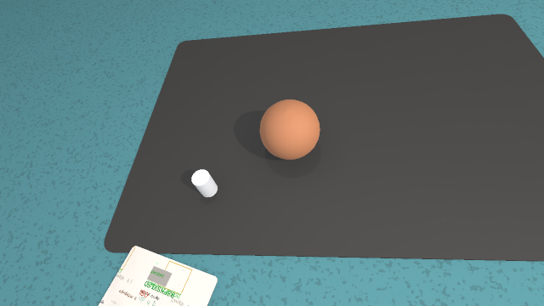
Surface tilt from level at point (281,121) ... 24 degrees
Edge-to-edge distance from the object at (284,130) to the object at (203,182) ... 0.06 meters
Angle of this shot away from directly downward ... 34 degrees
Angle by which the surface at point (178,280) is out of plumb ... 90 degrees
